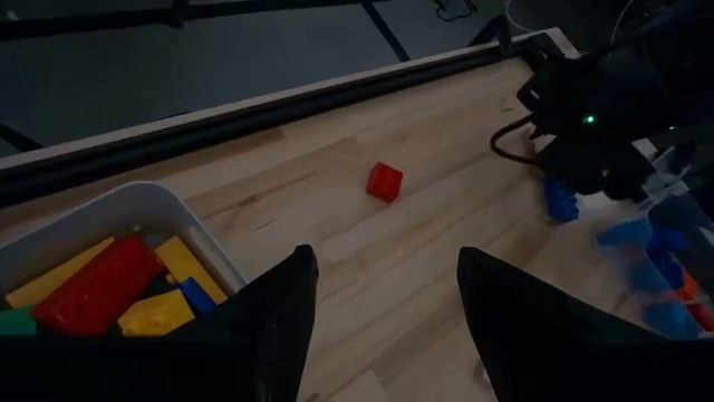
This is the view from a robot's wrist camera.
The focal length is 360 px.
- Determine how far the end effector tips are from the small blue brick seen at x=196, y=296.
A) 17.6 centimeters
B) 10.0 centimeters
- A
